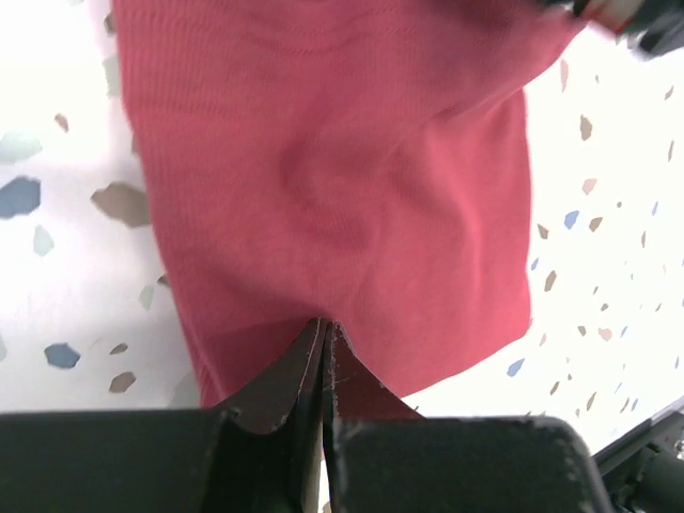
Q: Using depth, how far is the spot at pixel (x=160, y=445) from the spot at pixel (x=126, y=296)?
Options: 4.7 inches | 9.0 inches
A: 4.7 inches
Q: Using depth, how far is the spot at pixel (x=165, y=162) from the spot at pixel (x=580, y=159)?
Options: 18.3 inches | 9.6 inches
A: 9.6 inches
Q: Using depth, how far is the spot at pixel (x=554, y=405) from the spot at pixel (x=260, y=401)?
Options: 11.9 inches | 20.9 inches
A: 11.9 inches
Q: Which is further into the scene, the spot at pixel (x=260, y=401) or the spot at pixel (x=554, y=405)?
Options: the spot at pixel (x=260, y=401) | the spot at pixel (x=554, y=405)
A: the spot at pixel (x=554, y=405)
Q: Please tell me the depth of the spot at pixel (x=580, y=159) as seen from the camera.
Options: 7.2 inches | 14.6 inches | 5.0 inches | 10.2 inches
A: 10.2 inches
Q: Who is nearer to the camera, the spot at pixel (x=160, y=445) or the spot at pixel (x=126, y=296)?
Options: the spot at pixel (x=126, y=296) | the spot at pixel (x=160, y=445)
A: the spot at pixel (x=160, y=445)
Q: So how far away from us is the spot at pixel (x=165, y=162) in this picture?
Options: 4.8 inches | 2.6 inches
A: 4.8 inches
